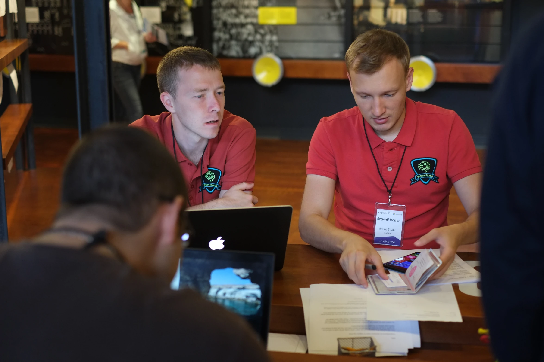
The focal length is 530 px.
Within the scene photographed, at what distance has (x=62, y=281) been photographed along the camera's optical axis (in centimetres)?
61

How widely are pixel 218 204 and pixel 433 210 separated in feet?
2.58

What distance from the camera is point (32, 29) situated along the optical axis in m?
6.64

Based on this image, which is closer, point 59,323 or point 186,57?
point 59,323

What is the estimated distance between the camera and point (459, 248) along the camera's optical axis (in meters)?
1.96

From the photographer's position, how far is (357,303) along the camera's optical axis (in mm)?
1271

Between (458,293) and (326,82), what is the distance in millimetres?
5434

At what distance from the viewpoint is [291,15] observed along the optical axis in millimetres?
6398

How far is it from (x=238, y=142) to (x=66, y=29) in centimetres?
554

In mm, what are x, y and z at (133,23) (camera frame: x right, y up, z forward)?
(-1380, 1573, 5281)

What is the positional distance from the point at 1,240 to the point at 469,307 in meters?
2.05

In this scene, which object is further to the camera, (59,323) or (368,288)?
(368,288)

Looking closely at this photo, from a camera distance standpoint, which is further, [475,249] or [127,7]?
[127,7]

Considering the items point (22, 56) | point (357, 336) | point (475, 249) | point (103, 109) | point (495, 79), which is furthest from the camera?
point (22, 56)

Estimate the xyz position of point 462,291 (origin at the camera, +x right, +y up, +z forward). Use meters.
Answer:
(0.49, -0.29, 1.36)

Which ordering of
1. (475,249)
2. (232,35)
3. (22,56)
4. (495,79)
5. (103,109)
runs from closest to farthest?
(495,79) < (475,249) < (103,109) < (22,56) < (232,35)

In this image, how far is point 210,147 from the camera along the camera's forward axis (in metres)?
2.04

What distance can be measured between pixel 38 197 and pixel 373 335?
3.80 meters

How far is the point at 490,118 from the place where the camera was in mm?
704

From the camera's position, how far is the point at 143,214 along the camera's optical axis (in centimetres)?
68

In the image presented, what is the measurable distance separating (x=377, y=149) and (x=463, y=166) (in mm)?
308

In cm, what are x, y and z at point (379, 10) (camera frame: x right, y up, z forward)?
(126, 200, 616)

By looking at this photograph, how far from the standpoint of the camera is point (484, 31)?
19.7 ft
